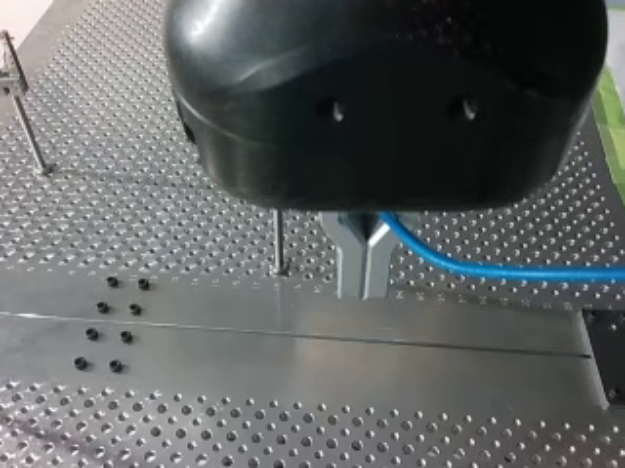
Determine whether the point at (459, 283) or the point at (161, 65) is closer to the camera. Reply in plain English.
It looks like the point at (459, 283) is nearer.

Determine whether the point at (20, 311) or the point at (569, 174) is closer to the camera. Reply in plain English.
It looks like the point at (20, 311) is nearer.

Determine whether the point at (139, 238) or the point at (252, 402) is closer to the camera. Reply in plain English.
It looks like the point at (252, 402) is nearer.

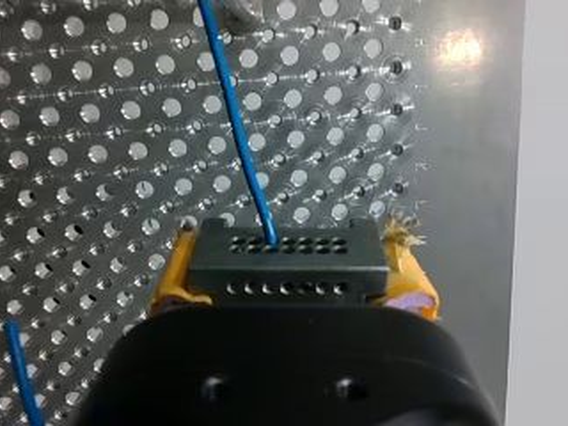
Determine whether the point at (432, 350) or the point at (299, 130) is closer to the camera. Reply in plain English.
It looks like the point at (432, 350) is nearer.

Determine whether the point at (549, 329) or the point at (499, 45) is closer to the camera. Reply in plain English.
It looks like the point at (499, 45) is nearer.

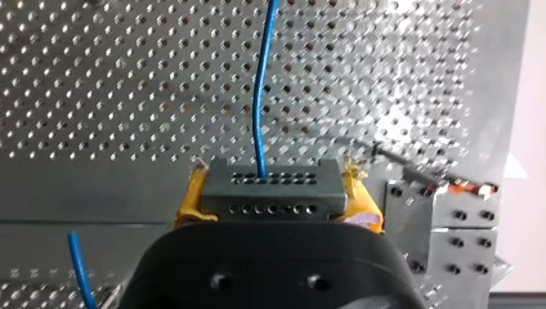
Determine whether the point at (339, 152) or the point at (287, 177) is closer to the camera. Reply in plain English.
It looks like the point at (287, 177) is nearer.

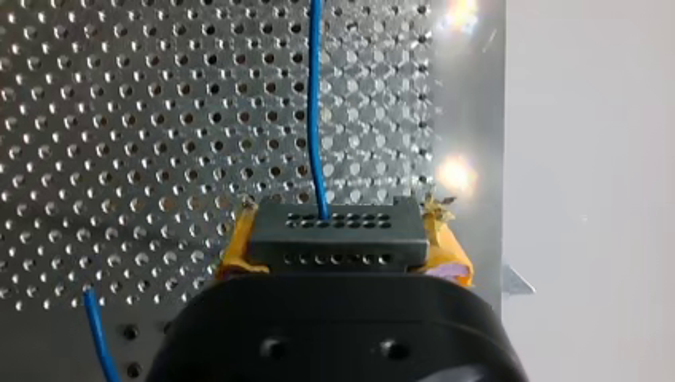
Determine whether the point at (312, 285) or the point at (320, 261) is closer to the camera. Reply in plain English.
It looks like the point at (312, 285) is nearer.

